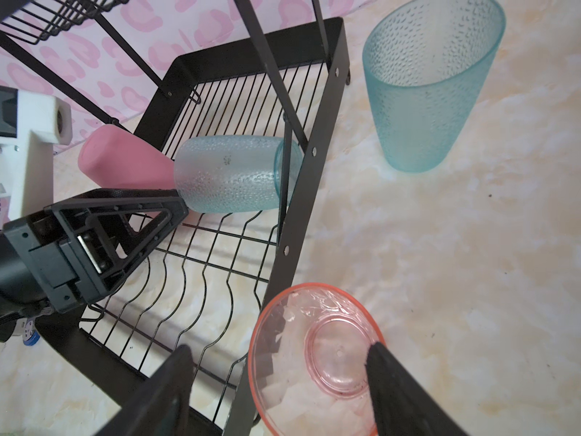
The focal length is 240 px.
1. So how far away from us is pixel x=308, y=238 in this picture?
26.5 centimeters
2. So how far away from us is pixel x=456, y=62 in this picture?
19.9 centimeters
3. So how far away from us is pixel x=131, y=259 in this picture?
17.4 centimeters
4. So how far away from us is pixel x=236, y=322 in this picture?
25.5 centimeters
5. So how far away from us is pixel x=205, y=59 in this picture?
38.7 centimeters
6. So how far away from us is pixel x=488, y=334 in this picture?
18.7 centimeters
